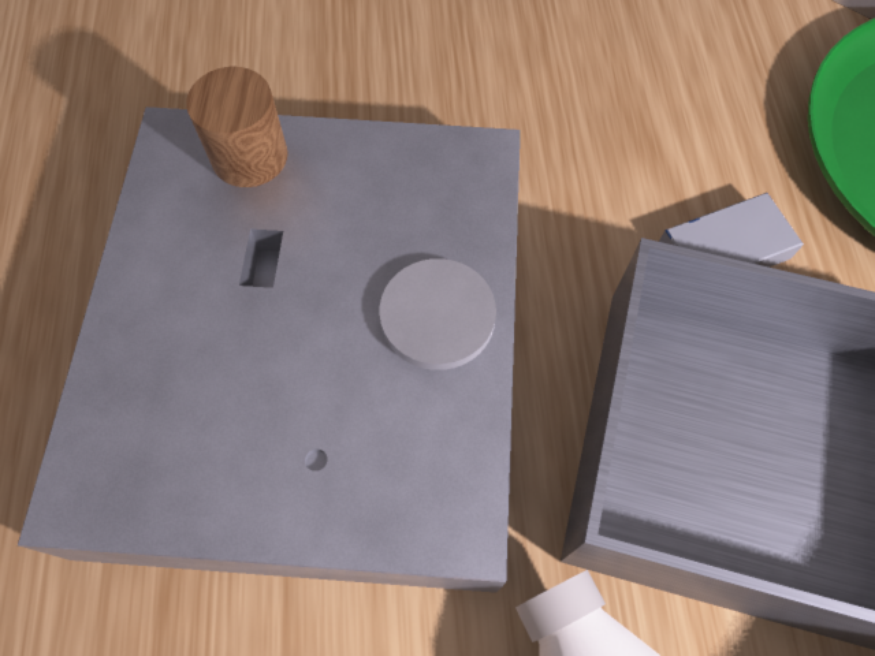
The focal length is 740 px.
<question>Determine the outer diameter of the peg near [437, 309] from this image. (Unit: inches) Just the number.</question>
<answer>1.8</answer>
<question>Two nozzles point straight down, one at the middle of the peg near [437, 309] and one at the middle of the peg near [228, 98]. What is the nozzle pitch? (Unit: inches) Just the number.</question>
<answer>4.5</answer>
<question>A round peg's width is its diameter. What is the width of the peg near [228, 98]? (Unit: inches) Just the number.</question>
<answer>1.3</answer>
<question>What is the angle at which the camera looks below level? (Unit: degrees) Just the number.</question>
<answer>66</answer>
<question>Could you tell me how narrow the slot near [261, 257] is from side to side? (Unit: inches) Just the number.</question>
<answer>0.6</answer>
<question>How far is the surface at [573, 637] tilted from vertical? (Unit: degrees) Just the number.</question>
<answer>61</answer>
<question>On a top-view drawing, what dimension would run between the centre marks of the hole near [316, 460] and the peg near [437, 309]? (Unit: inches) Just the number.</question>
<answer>2.9</answer>
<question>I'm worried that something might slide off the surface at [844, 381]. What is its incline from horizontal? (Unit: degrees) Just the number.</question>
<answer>0</answer>
